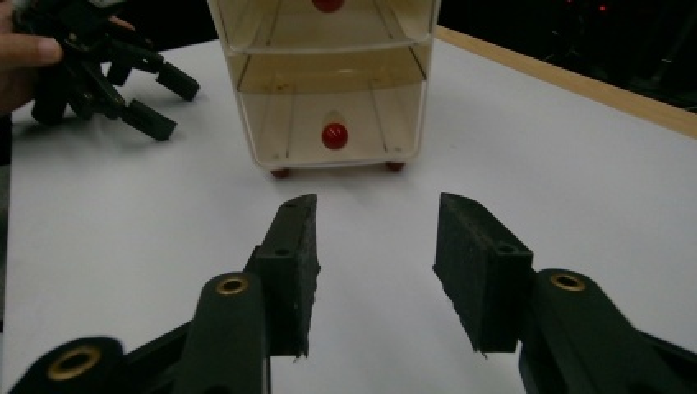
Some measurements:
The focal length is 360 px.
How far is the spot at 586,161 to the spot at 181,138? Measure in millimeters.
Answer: 355mm
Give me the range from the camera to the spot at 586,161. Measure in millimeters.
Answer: 294mm
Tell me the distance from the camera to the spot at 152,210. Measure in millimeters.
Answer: 262mm
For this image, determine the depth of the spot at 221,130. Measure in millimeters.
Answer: 341mm
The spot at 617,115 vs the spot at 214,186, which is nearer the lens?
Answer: the spot at 214,186
